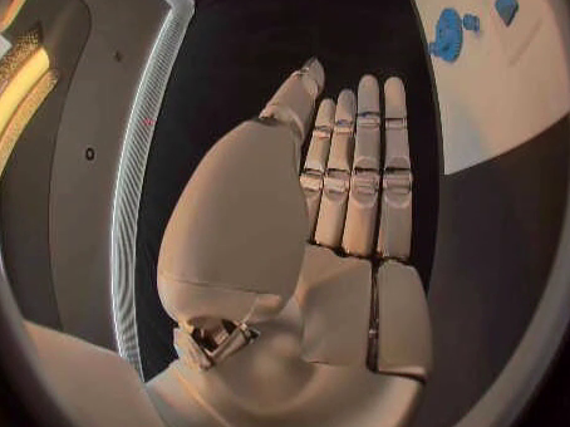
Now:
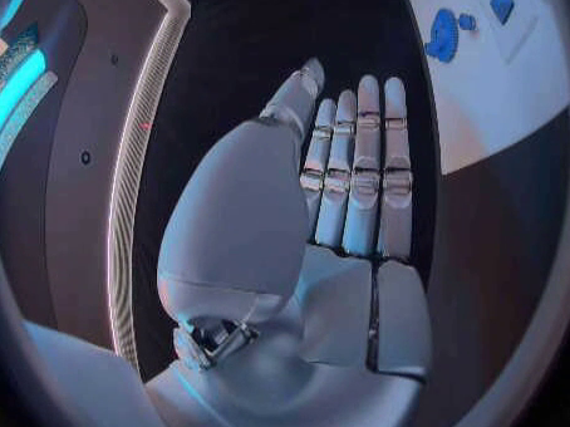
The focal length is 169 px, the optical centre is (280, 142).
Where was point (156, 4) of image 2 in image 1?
[159, 1]
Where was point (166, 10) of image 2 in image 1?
[169, 7]
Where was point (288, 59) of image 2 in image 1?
[290, 57]
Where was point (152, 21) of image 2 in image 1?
[155, 19]
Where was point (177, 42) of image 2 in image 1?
[180, 39]
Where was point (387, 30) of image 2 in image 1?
[390, 29]
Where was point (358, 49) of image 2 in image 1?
[361, 48]
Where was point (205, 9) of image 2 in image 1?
[208, 6]
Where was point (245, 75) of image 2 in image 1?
[248, 73]
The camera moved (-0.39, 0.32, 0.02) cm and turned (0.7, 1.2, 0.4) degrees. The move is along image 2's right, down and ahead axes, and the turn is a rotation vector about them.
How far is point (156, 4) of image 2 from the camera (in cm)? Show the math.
Match in image 1: (159, 1)
Lens distortion: too large to triangulate
Estimated depth ≈ 126.4 cm
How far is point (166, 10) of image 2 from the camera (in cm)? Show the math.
Match in image 1: (169, 7)
Lens distortion: too large to triangulate
Estimated depth ≈ 137.7 cm
